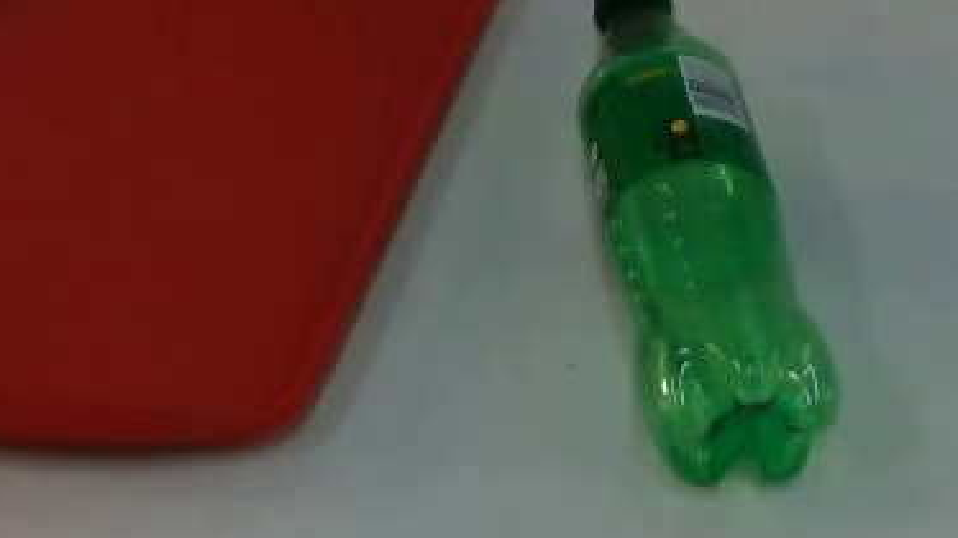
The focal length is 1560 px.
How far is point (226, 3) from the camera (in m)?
0.665
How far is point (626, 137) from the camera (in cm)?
52.5
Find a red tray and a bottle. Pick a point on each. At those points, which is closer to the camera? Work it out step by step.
Red tray: at (103, 149), depth ≈ 60.6 cm
Bottle: at (736, 372), depth ≈ 46.5 cm
Depths: 46.5 < 60.6
Closer: bottle
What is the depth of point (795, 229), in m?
0.572
